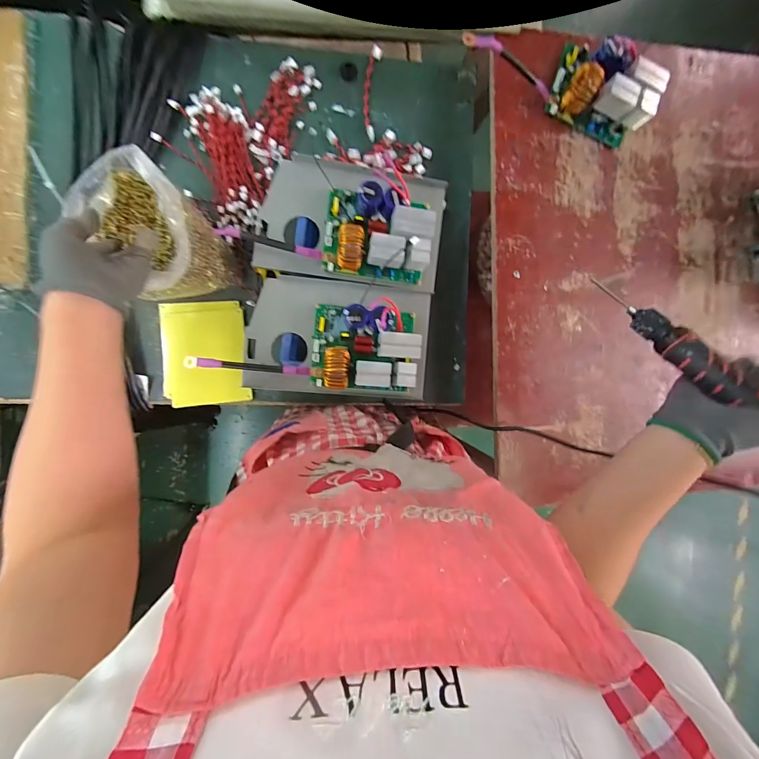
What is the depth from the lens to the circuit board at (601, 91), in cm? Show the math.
Opposite edges: (559, 60), (656, 113)
Real size parallel to the image plane ≈ 17.6 cm
Apparent size = √((656 - 559)² + (113 - 60)²) = 111 px
Focal length ≈ 350 px
Distance from the camera = focal length · real size / apparent size = 350 · 17.6 / 111 = 55.5 cm
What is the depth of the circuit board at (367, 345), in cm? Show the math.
Opposite edges: (311, 345), (422, 345)
Real size parallel to the image plane ≈ 15.9 cm
Apparent size = 422 - 311 = 111 px
Distance from the camera = focal length · real size / apparent size = 350 · 15.9 / 111 = 50.1 cm
